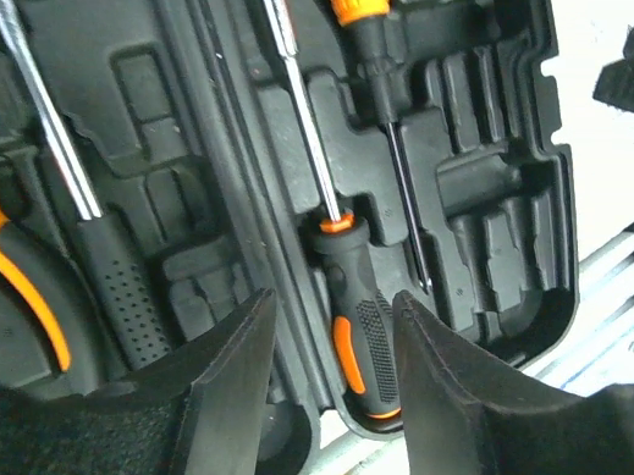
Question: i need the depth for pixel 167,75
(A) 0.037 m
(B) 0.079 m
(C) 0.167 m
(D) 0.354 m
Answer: C

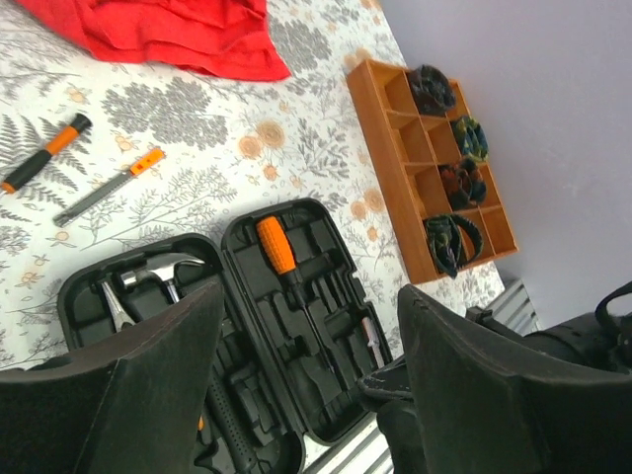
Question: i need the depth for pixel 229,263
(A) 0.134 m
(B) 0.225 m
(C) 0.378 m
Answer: C

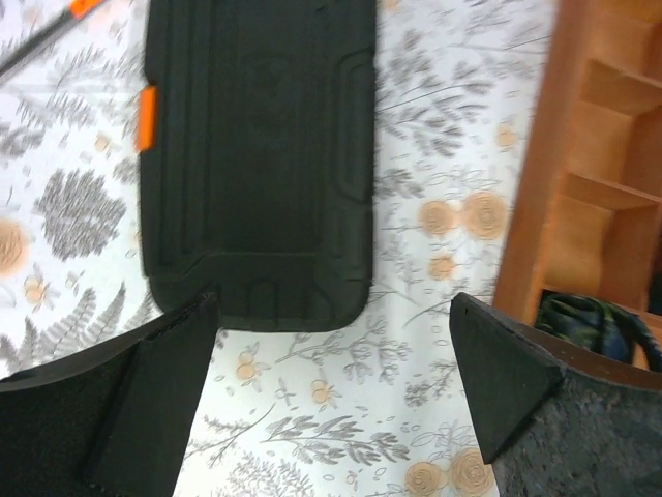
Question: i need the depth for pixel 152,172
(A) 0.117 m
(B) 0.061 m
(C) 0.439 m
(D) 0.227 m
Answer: D

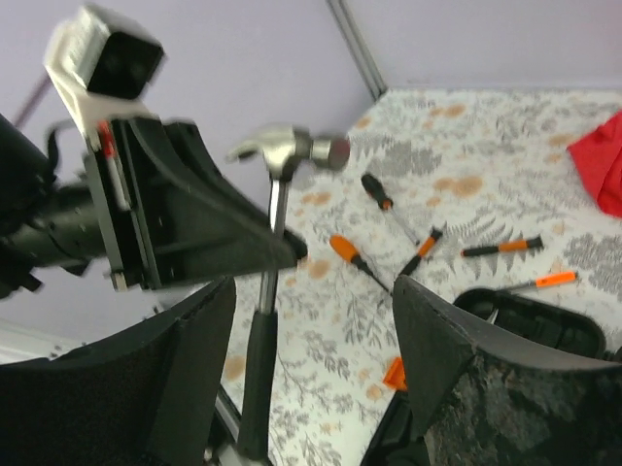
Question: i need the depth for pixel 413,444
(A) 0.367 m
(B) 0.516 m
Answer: A

